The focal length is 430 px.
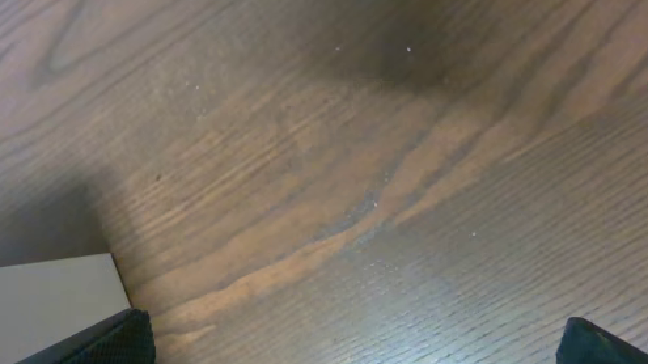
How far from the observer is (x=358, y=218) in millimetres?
266

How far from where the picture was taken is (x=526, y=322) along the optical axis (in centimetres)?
23.1

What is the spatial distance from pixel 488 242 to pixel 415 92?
0.330 feet

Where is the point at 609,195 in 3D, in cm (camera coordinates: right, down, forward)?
(15.7, 0.8, 22.2)

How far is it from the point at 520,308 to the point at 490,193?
6.8cm

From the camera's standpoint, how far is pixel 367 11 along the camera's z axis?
27.3cm

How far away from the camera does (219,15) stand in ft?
1.008

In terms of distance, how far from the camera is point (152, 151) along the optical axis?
318 millimetres

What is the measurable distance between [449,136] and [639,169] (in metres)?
0.103

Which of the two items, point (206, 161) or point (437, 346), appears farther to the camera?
point (206, 161)

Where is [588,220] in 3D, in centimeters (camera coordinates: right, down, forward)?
(14.6, 2.1, 22.5)

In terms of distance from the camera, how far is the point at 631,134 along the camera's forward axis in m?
0.221

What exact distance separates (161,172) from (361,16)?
178 mm

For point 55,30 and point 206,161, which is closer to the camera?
point 206,161

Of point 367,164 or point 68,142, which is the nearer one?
point 367,164

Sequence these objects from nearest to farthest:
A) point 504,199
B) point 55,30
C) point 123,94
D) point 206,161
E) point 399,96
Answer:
point 504,199 → point 399,96 → point 206,161 → point 123,94 → point 55,30

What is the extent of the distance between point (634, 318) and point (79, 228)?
376mm

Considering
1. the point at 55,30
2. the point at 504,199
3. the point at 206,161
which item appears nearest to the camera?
the point at 504,199

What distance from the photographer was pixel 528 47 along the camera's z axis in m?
0.241

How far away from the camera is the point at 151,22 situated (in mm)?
325

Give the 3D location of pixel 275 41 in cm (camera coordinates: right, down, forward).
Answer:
(-3.2, -9.5, 29.2)

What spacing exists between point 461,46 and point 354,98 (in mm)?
72

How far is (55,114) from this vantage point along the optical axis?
0.349 m
